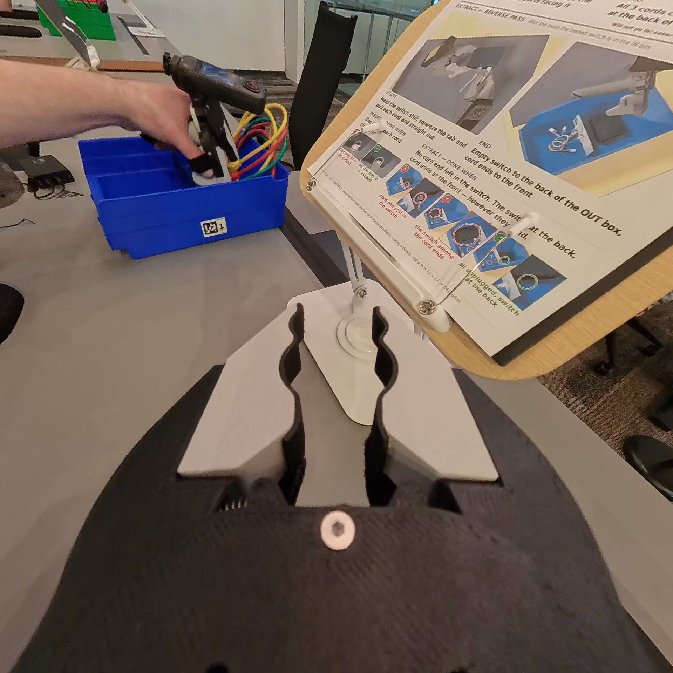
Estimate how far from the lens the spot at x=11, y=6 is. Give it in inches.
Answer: I'd estimate 57.3 inches.
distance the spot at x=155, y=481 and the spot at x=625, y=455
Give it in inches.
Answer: Roughly 65.9 inches.
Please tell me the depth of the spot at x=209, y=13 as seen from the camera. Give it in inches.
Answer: Depth: 139.0 inches.
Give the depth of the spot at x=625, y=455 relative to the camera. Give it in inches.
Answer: The camera is 44.7 inches from the spot at x=625, y=455.
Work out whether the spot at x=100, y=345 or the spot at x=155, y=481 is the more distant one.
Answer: The spot at x=100, y=345 is further away.
